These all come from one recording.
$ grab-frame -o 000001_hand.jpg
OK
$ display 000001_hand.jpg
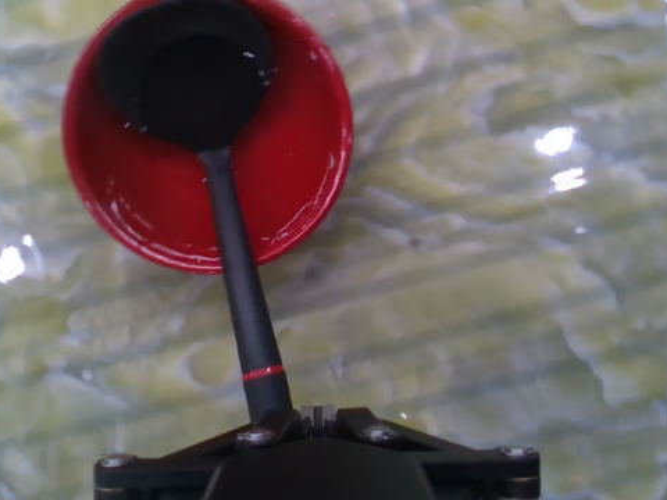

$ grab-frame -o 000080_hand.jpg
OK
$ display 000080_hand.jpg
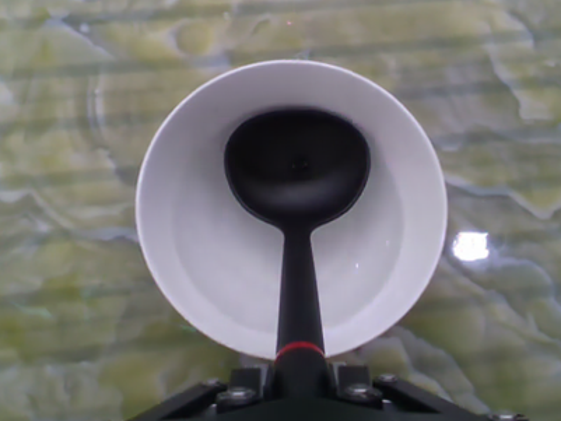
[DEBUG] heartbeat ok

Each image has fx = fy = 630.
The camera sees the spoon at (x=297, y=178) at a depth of 35 centimetres.
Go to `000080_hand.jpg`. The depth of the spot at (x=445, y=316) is 44 centimetres.
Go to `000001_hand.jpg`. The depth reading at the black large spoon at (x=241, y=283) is 34 centimetres.
